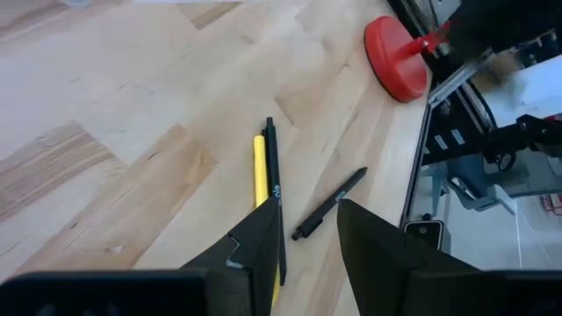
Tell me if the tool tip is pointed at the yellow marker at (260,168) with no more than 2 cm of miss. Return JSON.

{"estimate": false}

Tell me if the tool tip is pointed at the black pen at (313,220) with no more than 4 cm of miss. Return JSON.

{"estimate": false}

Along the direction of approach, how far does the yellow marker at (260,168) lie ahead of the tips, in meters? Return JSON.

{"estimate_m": 0.125}

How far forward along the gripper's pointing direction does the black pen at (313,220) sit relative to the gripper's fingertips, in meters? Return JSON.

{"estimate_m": 0.131}

